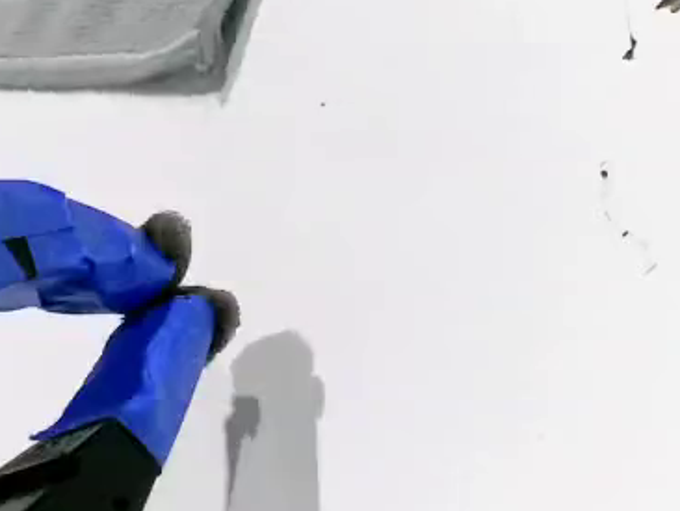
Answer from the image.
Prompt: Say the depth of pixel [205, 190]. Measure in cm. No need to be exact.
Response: 19 centimeters.

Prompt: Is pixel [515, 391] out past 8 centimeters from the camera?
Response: Yes.

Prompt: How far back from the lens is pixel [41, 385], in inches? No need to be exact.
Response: 8 inches.

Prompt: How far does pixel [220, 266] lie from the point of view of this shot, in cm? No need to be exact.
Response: 18 centimeters.

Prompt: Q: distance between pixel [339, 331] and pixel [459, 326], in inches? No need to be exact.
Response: 1 inch.

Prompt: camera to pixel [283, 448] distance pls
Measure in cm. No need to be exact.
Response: 15 centimeters.

